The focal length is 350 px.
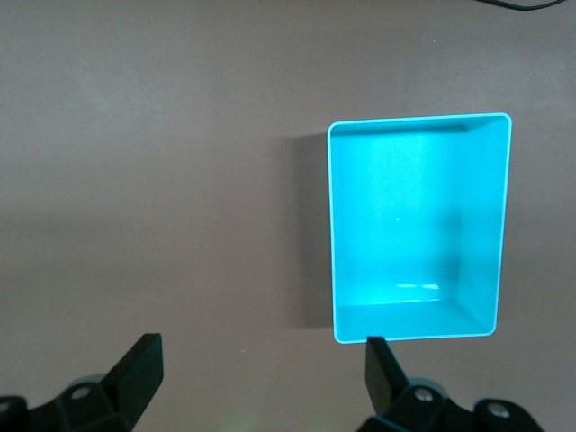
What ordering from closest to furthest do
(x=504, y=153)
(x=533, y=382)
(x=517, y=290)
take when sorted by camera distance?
(x=504, y=153), (x=517, y=290), (x=533, y=382)

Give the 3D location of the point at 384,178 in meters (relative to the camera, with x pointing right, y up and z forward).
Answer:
(0.155, 0.064, 0.570)

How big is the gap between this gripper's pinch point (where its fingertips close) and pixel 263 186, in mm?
424

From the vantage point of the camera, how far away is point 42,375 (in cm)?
65.0

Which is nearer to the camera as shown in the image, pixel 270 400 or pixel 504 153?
pixel 504 153

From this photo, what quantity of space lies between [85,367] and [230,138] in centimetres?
50.8

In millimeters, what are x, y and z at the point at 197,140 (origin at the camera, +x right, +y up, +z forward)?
(-148, 122, 556)

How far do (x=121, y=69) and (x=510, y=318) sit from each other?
0.782m

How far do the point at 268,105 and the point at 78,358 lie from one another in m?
0.575

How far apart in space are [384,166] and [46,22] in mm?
563

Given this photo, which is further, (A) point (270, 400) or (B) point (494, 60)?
(A) point (270, 400)

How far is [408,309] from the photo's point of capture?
59.6cm

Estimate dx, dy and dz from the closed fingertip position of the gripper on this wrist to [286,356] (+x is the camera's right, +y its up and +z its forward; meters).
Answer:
(0.004, -0.197, 0.476)

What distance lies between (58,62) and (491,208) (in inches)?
27.13

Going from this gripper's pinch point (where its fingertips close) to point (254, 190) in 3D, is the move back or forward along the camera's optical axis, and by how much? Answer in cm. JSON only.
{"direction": "forward", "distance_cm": 41.0}

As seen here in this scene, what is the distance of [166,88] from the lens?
53.9 cm

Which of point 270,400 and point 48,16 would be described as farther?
point 270,400

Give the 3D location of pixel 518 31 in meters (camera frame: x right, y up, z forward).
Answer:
(0.345, 0.281, 0.520)

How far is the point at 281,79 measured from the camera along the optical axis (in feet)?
1.758

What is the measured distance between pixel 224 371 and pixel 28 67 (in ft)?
1.968

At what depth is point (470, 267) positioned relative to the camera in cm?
57.3

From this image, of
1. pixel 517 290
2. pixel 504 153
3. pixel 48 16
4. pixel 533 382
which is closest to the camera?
pixel 504 153

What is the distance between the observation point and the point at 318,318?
2.045ft

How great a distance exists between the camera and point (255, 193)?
1.885 ft

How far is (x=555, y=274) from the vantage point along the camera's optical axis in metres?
0.605

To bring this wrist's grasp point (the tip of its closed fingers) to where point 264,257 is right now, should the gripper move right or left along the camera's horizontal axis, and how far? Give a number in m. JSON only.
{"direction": "left", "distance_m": 0.034}

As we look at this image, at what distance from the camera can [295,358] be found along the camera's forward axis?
25.24 inches
